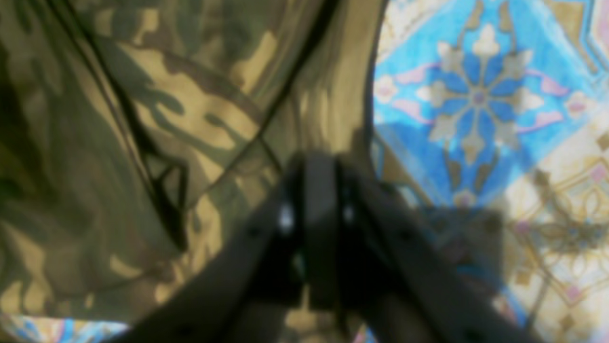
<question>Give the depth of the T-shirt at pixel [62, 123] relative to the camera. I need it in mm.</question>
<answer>176mm.</answer>
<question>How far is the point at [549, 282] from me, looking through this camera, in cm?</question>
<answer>18.1cm.</answer>
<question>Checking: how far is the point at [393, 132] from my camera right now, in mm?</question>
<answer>186mm.</answer>
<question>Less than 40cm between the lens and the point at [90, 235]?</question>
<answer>Yep.</answer>
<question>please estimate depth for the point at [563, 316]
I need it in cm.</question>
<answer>18.1cm.</answer>
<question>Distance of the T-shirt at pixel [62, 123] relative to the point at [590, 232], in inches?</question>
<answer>10.2in.</answer>
